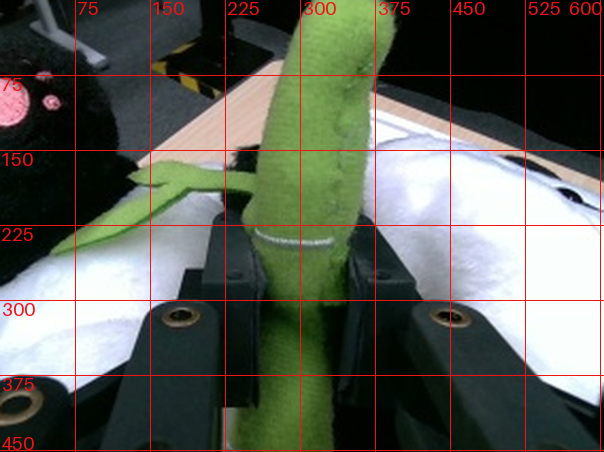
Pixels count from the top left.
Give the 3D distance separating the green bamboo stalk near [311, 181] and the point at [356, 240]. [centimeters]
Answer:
1.8 centimeters.
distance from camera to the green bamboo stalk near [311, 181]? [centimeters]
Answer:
7.9 centimeters.
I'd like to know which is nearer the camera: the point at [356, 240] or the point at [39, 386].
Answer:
The point at [39, 386].
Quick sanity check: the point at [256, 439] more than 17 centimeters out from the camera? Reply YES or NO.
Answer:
NO.
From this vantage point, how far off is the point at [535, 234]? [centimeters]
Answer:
9.2 centimeters.
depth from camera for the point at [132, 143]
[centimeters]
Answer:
150.3 centimeters.
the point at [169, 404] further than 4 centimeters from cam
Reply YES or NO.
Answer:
YES.
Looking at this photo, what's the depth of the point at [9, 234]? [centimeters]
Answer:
9.0 centimeters.
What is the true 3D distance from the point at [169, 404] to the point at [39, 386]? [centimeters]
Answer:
1.9 centimeters.
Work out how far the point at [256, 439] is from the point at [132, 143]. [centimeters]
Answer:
155.6 centimeters.
